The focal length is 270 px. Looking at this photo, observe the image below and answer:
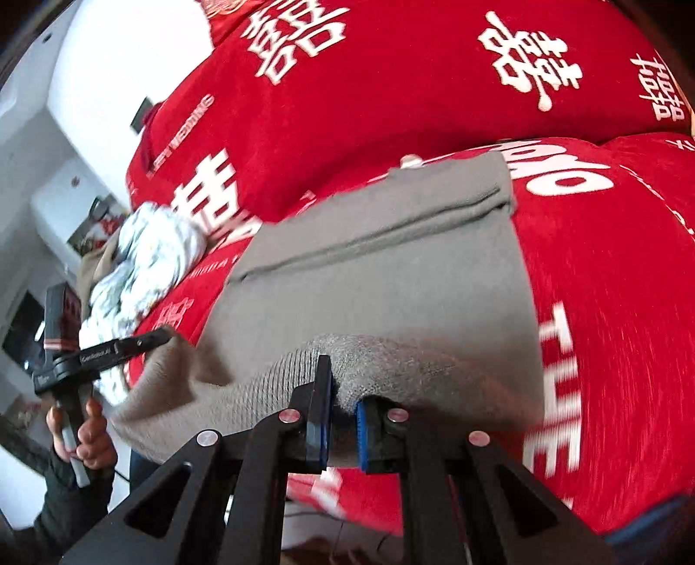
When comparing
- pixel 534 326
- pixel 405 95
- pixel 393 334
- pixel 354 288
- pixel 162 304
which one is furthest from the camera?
pixel 162 304

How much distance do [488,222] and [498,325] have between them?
10.1cm

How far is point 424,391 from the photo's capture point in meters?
0.095

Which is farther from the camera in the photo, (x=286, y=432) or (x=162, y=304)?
(x=162, y=304)

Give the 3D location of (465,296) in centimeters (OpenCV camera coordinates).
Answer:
(8.7, -0.1, 17.2)

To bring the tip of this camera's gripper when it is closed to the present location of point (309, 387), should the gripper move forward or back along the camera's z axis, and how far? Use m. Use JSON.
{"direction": "back", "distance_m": 0.031}

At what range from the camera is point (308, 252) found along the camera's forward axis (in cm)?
30.7

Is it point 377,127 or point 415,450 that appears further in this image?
point 377,127

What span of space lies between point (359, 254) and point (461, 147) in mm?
327

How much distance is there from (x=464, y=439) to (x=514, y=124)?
0.489 m

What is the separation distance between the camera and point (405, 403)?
95 millimetres

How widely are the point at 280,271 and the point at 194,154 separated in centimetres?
62.6

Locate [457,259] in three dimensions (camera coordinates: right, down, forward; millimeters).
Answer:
(93, -31, 197)

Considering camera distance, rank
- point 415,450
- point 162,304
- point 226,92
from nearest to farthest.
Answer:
point 415,450
point 226,92
point 162,304

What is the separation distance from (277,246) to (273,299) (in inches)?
4.29

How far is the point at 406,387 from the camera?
0.313 ft

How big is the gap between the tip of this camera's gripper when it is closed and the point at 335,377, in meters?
0.028

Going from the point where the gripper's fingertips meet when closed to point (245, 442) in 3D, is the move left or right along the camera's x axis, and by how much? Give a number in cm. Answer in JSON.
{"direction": "left", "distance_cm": 3.1}

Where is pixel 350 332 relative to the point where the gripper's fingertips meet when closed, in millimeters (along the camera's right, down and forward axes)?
(7, -10, 82)

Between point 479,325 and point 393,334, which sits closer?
point 479,325

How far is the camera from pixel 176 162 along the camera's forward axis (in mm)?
680

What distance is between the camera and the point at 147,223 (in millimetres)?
739

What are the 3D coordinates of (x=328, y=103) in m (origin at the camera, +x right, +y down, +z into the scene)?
(-0.024, -0.369, 0.409)

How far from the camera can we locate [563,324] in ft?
0.403

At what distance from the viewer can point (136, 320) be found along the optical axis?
656 millimetres

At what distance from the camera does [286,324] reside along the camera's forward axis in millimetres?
262

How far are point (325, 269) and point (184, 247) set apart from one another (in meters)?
0.615
